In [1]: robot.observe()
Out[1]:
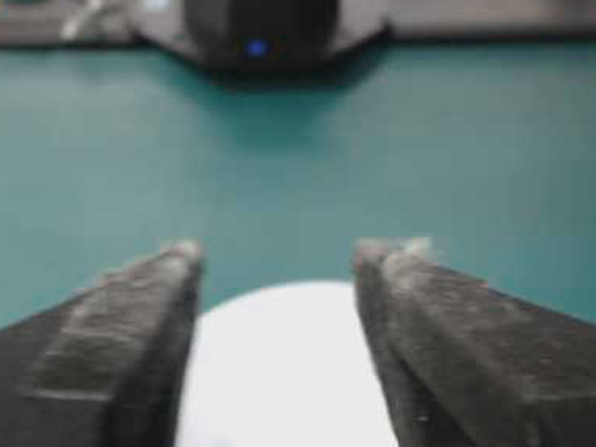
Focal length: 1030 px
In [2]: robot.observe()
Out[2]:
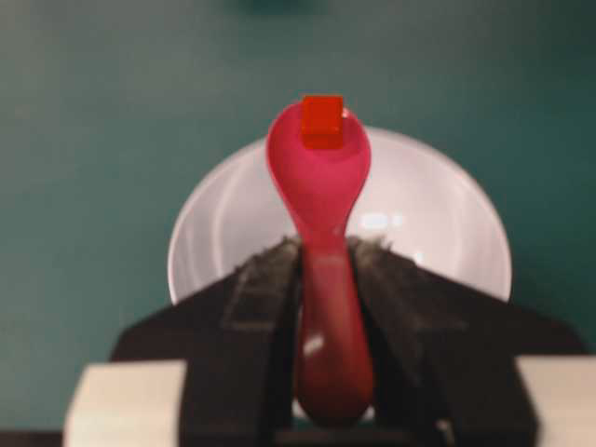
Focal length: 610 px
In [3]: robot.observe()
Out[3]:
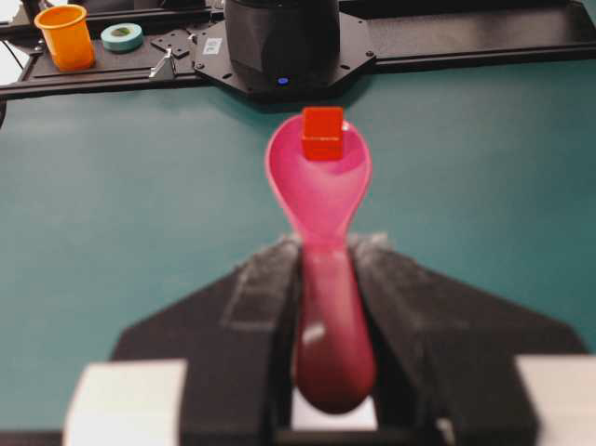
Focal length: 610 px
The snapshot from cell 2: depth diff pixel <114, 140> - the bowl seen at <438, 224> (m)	0.11
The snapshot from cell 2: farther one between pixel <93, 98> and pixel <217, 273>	pixel <93, 98>
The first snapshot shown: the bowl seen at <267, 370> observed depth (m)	0.48
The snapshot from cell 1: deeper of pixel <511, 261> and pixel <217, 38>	pixel <217, 38>
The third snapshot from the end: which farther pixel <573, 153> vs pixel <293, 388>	pixel <573, 153>
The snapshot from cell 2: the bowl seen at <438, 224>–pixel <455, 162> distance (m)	0.10
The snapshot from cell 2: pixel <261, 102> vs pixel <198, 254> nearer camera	pixel <198, 254>
